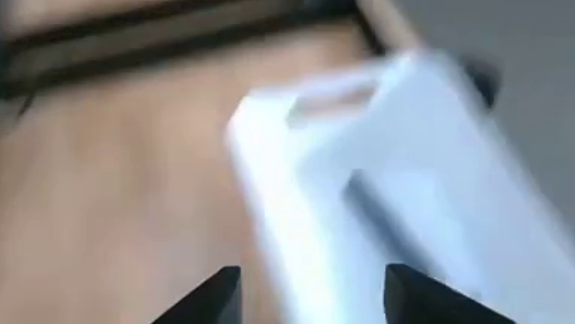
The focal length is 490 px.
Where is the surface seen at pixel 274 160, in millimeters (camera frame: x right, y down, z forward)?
(-8, 0, 295)

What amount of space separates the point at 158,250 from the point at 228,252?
47 millimetres

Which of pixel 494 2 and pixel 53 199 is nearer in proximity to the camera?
pixel 53 199

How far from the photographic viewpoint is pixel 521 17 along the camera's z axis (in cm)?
162.7

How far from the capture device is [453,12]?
65.00 inches

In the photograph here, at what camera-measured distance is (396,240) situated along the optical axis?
0.31m

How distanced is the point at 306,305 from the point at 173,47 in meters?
0.27

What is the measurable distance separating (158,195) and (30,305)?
109mm

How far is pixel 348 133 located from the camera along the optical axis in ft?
1.10

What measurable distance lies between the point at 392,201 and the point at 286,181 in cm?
7.9

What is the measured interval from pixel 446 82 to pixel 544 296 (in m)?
0.13

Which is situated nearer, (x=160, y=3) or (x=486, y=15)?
(x=160, y=3)

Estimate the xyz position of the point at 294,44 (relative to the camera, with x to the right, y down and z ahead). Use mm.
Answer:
(5, -100, 429)

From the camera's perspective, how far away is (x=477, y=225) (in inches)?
11.82

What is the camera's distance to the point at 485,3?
1674mm

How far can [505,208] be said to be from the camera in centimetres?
26.5

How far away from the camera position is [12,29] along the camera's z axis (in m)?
0.44

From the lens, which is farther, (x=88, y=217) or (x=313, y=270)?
(x=88, y=217)

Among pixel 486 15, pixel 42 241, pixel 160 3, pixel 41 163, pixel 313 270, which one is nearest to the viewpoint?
pixel 313 270

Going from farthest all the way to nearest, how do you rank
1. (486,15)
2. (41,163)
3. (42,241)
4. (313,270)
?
(486,15), (41,163), (42,241), (313,270)

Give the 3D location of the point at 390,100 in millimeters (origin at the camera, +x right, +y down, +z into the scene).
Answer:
(67, -40, 323)

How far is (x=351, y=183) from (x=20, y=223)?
23.6 centimetres

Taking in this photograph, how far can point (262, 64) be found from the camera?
0.42 meters
